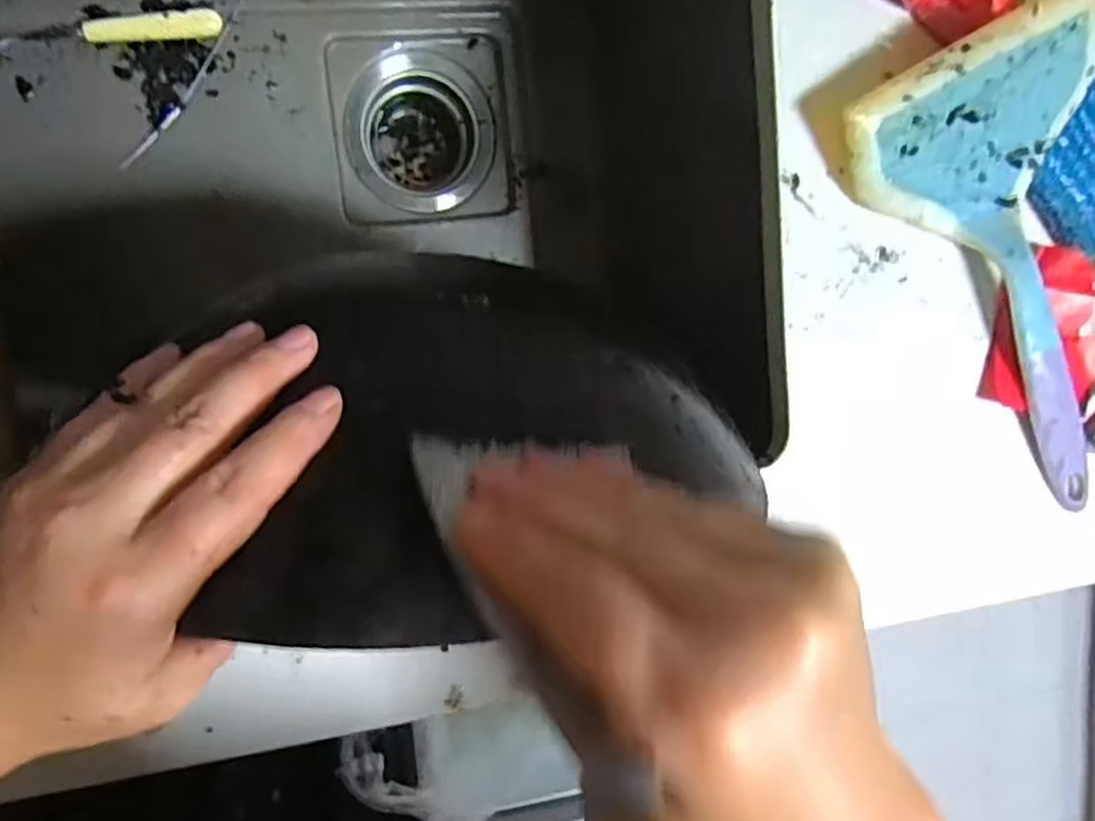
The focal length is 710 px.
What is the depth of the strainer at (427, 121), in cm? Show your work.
Edge pixels: (418, 46), (418, 216)
Actual span: about 12.8 cm
Span in the image = 216 - 46 = 170 px
Distance = focal length * actual span / span in the image = 710 * 12.8 / 170 = 53.5 cm
